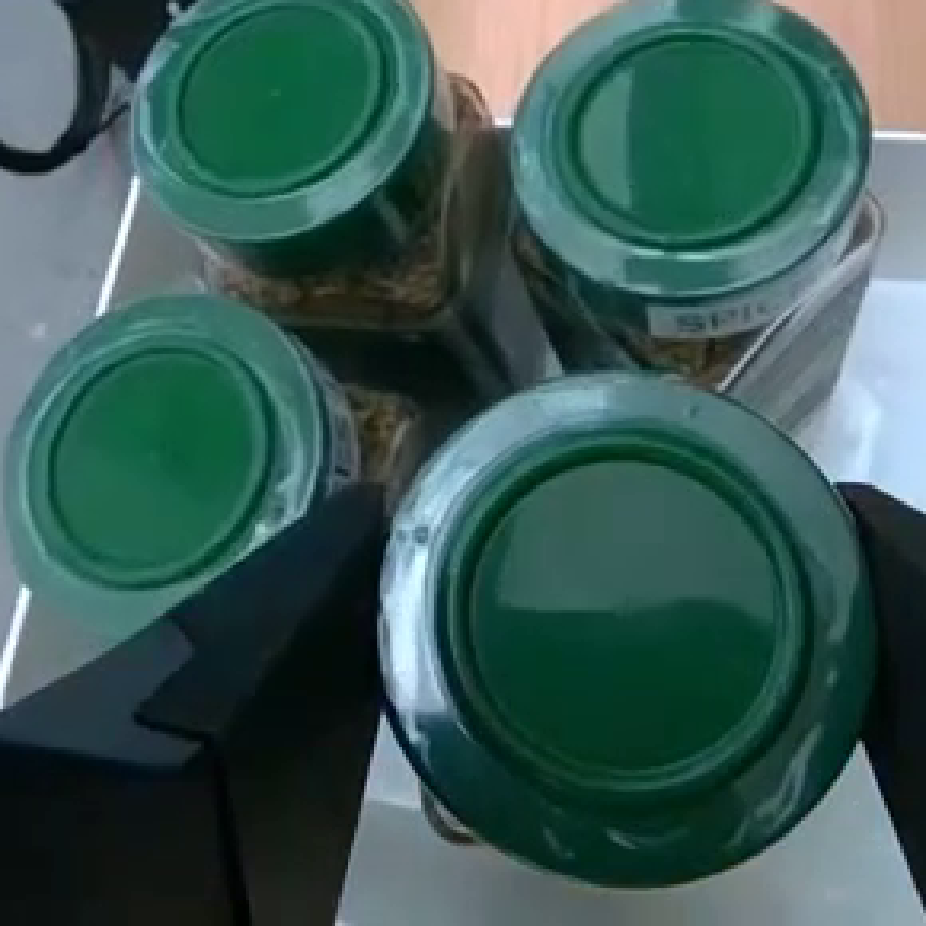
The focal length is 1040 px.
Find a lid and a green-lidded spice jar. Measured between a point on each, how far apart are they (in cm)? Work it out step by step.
Lid: at (288, 116), depth: about 13.8 cm
Green-lidded spice jar: at (633, 633), depth: about 8.9 cm
Gap across the image: about 6.9 cm
Depth gap = 13.8 - 8.9 = 4.9 cm
Straight-line distance = sqrt(gap across the image^2 + depth gap^2) = sqrt(6.9^2 + 4.9^2) = 8.5 cm
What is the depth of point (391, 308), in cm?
15.1
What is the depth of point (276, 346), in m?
0.128
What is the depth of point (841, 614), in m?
0.088
